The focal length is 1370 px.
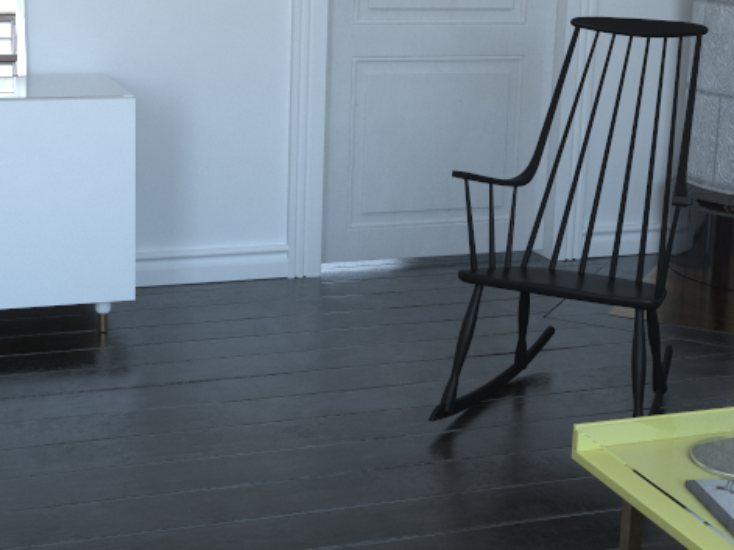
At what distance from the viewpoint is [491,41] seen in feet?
16.3

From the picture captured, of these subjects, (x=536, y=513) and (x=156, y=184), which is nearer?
(x=536, y=513)

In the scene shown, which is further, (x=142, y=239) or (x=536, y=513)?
(x=142, y=239)

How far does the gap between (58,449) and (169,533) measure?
0.53 m

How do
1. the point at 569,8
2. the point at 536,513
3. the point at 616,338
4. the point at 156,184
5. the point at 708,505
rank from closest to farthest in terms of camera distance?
the point at 536,513
the point at 616,338
the point at 156,184
the point at 569,8
the point at 708,505

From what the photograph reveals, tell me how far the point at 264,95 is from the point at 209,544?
7.04 ft

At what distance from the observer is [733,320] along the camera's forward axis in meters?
4.55

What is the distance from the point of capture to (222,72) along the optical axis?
4599 millimetres

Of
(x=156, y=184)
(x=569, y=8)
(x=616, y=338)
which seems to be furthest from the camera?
(x=569, y=8)

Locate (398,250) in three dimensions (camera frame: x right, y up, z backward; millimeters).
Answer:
(114, 94, -5068)

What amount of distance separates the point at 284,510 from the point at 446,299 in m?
1.73

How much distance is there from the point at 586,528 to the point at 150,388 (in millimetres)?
1306

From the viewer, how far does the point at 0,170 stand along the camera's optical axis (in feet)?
12.7

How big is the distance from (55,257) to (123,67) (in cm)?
81

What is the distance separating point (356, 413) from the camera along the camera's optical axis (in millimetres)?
3621

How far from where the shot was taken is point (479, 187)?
512cm

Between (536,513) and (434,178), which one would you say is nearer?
(536,513)

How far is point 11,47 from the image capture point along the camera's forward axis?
4291 mm

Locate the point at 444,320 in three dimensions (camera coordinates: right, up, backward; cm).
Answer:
(25, -14, -444)

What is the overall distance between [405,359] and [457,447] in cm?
66

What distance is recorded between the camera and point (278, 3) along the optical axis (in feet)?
15.1

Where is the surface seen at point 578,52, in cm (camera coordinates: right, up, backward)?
(78, 82, -503)

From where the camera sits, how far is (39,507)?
301 centimetres
